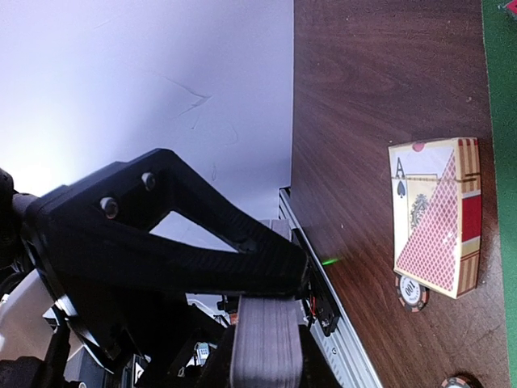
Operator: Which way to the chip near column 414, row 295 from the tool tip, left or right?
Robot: Pretty sure it's right.
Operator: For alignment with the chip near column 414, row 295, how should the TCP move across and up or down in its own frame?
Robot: Shift 0.117 metres right and 0.061 metres down.
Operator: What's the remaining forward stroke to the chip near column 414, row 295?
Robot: Around 0.072 metres forward.
